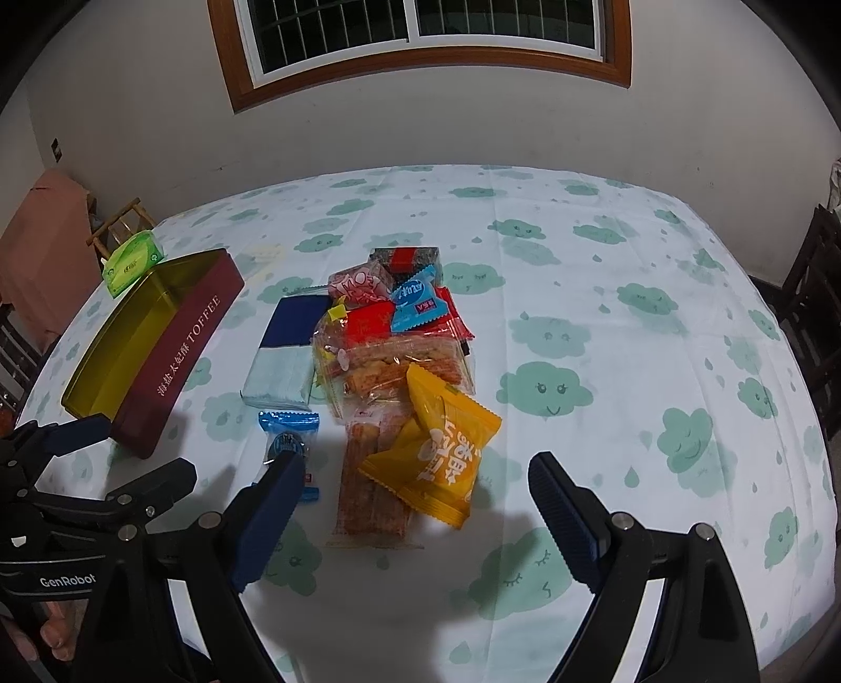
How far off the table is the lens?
The camera is at 7.3in.

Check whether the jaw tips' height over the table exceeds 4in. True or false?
false

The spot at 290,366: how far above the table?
It's 0.6in up.

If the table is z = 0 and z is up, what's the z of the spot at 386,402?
Its height is 0.8in.

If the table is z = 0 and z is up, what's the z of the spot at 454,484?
Its height is 1.0in.

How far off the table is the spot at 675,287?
Its height is 0.0in.

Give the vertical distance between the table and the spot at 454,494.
It's 0.9in up.

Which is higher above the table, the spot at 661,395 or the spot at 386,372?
The spot at 386,372 is higher.

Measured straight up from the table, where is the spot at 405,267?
Its height is 1.2in.

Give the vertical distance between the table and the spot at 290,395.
It's 0.6in up.

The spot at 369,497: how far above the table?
Its height is 0.7in.

